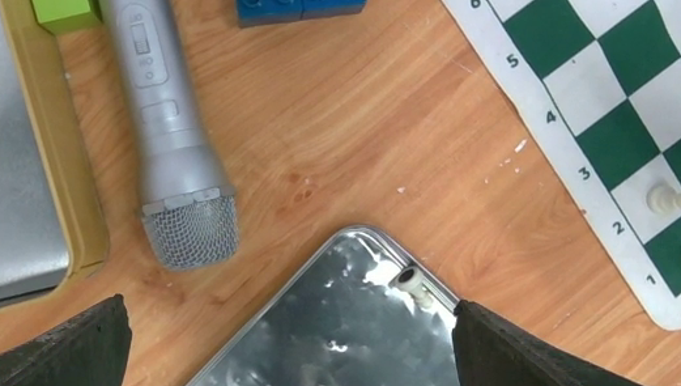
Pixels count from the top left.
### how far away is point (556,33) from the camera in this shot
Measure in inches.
Somewhere near 12.6 in.

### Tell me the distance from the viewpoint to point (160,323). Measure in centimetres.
29.4 cm, roughly.

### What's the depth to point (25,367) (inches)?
The camera is 3.5 in from point (25,367).

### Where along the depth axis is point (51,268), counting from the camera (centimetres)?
Close to 28.0 cm.

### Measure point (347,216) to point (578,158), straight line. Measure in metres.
roughly 0.132 m

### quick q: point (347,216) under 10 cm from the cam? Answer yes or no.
no

